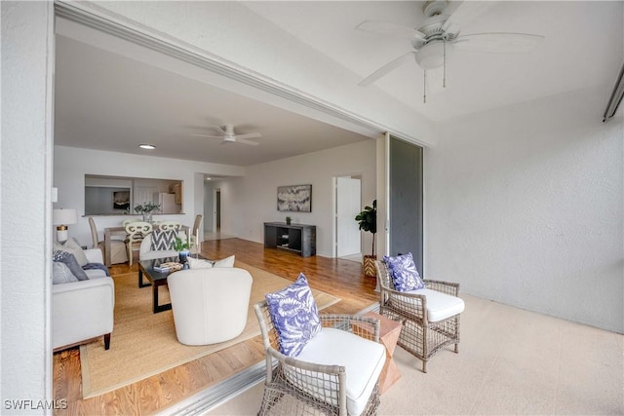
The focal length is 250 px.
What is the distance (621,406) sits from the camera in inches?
64.1

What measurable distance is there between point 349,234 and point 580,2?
5.00 meters

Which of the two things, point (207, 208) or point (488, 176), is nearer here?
point (488, 176)

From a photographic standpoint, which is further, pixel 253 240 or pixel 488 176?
pixel 253 240

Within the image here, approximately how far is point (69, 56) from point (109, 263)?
13.7 feet

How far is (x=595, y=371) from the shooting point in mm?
1962

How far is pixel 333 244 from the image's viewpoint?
5.76 meters

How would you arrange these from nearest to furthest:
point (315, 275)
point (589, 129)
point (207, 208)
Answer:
1. point (589, 129)
2. point (315, 275)
3. point (207, 208)

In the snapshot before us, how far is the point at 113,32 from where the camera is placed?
128 cm

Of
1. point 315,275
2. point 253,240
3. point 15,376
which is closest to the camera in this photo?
point 15,376

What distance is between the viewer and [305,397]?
129 cm

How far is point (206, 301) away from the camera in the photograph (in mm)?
2148

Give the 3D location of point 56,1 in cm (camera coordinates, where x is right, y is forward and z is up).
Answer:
(-109, 108, 88)

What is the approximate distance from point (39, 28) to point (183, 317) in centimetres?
204

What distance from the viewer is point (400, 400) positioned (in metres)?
1.65

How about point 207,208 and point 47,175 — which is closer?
point 47,175

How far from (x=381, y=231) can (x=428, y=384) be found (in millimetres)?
1844

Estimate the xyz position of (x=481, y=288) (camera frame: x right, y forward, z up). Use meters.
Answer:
(2.37, 3.54, -1.13)

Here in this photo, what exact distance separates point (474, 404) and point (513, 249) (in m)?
2.39

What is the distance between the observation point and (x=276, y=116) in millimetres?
3568

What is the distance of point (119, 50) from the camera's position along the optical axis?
57.9 inches

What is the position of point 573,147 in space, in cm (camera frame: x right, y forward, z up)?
(293, 283, 68)

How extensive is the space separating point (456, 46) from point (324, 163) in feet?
13.9
